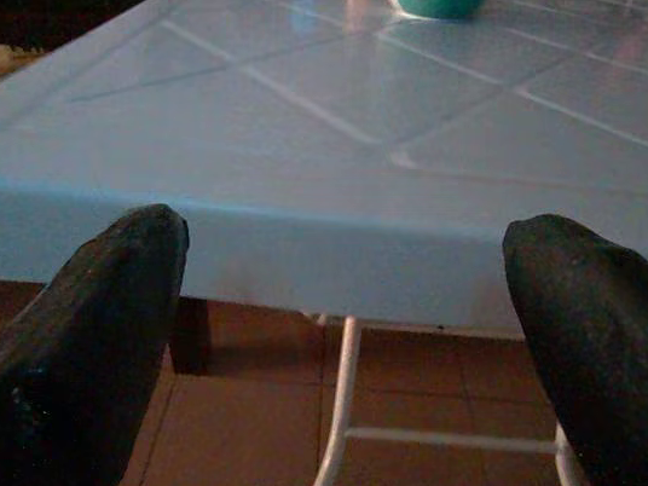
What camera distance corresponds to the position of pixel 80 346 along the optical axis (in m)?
0.06

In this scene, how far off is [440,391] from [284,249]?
87.7 centimetres

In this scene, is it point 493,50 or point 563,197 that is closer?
point 563,197

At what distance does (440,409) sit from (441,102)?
0.80 m

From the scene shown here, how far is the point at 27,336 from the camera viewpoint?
0.06m

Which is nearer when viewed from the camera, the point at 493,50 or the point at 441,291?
the point at 441,291

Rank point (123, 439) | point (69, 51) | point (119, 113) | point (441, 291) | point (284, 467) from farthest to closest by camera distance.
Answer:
point (284, 467) → point (69, 51) → point (119, 113) → point (441, 291) → point (123, 439)

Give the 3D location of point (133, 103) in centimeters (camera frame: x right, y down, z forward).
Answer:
(-8.3, -6.1, 20.4)

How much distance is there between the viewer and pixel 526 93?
0.830 ft

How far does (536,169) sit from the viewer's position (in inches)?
7.26

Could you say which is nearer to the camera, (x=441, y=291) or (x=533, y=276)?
(x=533, y=276)

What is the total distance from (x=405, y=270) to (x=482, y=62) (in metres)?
0.20

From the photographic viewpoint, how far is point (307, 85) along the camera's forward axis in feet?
0.79

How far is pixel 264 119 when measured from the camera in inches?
7.96

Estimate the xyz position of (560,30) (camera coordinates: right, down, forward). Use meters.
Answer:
(0.179, -0.161, 0.366)

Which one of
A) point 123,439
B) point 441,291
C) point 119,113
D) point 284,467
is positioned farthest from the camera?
point 284,467

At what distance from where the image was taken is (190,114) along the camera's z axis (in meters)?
0.20

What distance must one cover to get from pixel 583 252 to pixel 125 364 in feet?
0.24

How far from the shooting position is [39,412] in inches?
2.22

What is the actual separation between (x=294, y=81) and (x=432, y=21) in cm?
17.7

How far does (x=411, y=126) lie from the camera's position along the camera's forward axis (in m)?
0.21

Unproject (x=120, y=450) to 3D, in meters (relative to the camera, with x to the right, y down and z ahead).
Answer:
(-0.030, 0.030, 0.070)

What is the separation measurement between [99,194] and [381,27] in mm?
259
